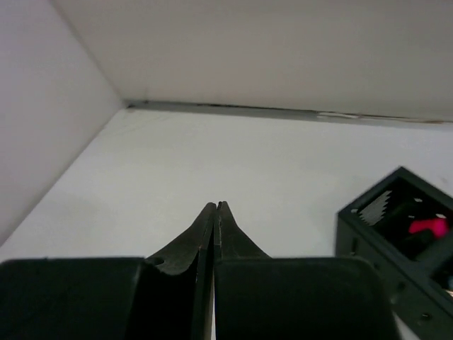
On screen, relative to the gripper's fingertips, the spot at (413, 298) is lower.
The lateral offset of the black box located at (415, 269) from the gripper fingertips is 18.4 centimetres to the right.
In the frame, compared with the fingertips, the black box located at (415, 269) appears lower.
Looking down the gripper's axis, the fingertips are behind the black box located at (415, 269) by 1.6 centimetres.
